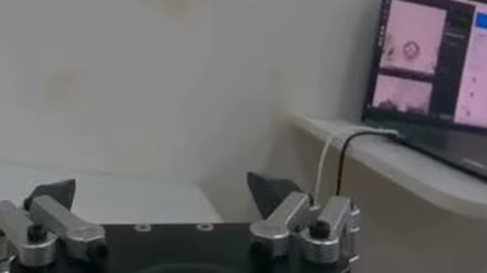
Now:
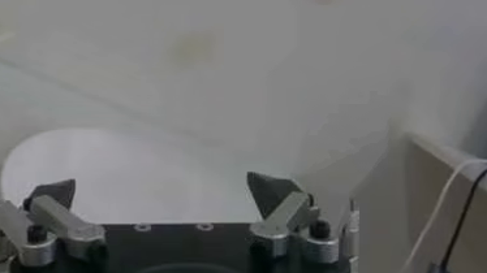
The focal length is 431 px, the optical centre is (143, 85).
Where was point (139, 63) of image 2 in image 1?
[14, 112]
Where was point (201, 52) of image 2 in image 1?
[73, 87]
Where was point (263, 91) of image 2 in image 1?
[145, 110]
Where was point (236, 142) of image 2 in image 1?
[132, 166]
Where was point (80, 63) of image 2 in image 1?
out of view
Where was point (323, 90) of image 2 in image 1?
[201, 95]
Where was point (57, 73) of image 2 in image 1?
out of view
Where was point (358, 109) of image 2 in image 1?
[238, 105]
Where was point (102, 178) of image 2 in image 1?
out of view
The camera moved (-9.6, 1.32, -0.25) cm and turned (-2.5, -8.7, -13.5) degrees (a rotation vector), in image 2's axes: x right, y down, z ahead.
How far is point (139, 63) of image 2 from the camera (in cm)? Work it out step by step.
Same point in image 1: (14, 112)
Lens distortion: small
Without the rotation = (14, 112) rotated by (2.5, 8.7, 13.5) degrees = (82, 70)
Shift in x = 82 − 139 = -57 px
Pixels from centre = 82 − 143 = -61 px
Depth = (focal length × move right − pixels from centre × move ahead) / shift = (431 × (-9.6) − (-61) × (-0.25)) / (-57) = (-4137.6 − 15.25) / (-57) = -4152.85 / (-57) = 72.9 cm
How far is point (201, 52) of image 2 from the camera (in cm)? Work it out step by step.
Same point in image 1: (73, 87)
Lens distortion: small
Without the rotation = (73, 87) rotated by (2.5, 8.7, 13.5) degrees = (142, 60)
Shift in x = 142 − 201 = -59 px
Pixels from centre = 142 − 143 = -1 px
Depth = (focal length × move right − pixels from centre × move ahead) / shift = (431 × (-9.6) − (-1) × (-0.25)) / (-59) = (-4137.6 − 0.25) / (-59) = -4137.85 / (-59) = 70.1 cm
